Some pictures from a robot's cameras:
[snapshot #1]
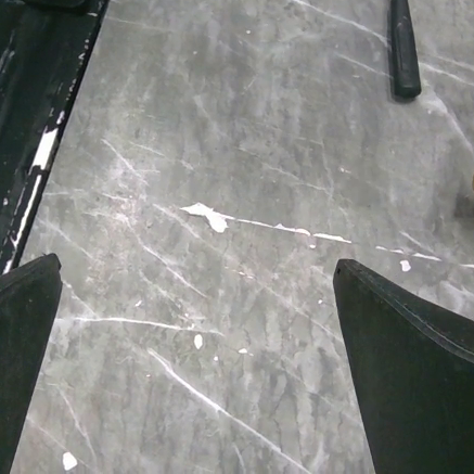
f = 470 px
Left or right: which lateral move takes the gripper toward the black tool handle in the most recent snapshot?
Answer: Right
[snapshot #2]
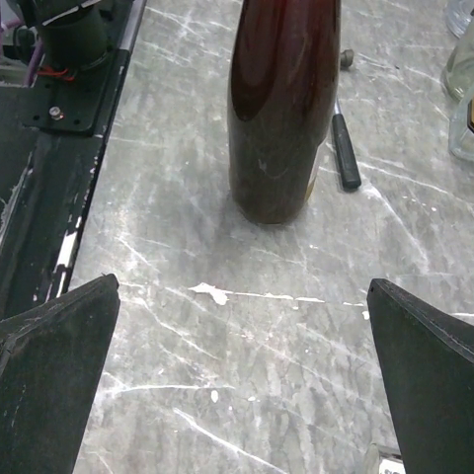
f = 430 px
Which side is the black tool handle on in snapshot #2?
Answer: Right
